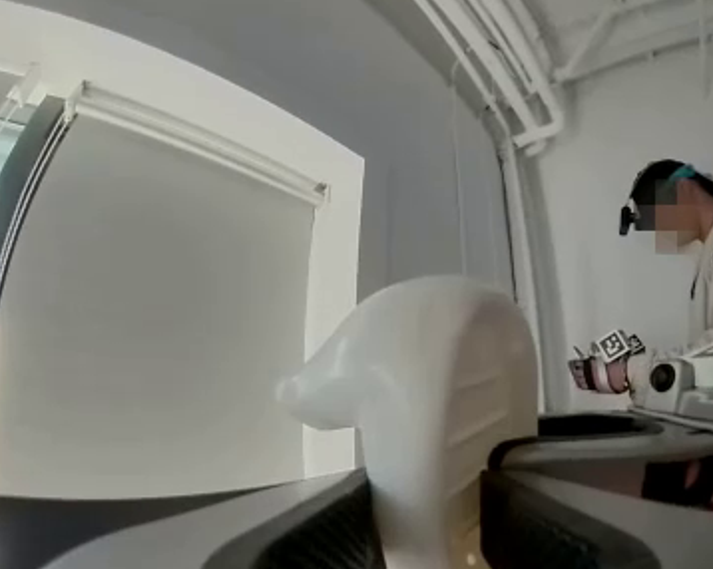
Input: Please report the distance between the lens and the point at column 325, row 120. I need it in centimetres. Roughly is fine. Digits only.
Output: 79
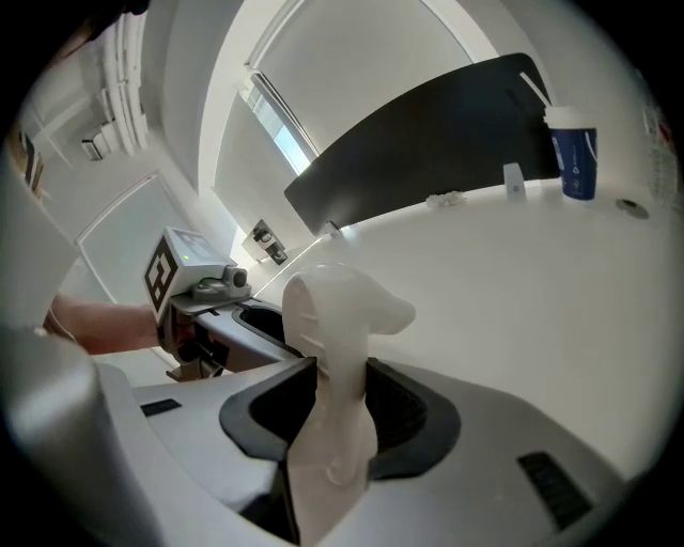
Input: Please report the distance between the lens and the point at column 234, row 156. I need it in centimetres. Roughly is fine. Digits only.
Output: 84
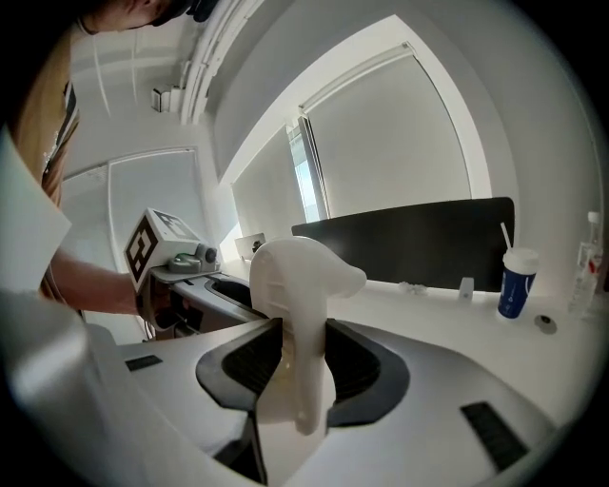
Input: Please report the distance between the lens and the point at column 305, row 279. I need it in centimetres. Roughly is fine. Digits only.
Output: 9
